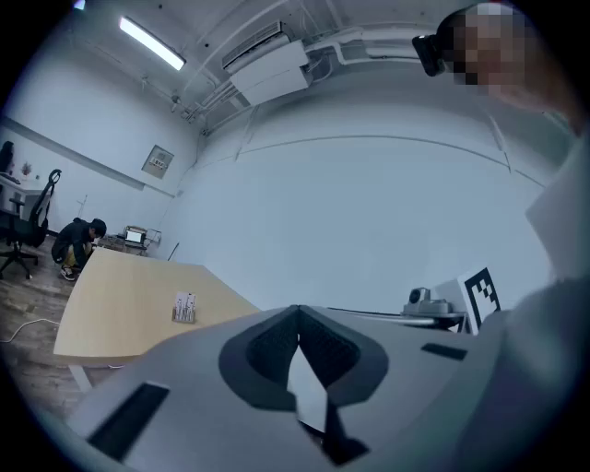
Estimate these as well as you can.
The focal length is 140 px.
pixel (310,158) vs pixel (179,221) farther = pixel (179,221)
pixel (195,182) minus pixel (242,291) depth (centimetres) = 100.5
pixel (311,160) distance from lens (centimetres) = 102.7
line length pixel (310,158) to pixel (179,221) (centimetres) = 228.2
range to pixel (284,148) (centimetres) = 120.0
pixel (333,224) depth estimate (centimetres) = 83.3
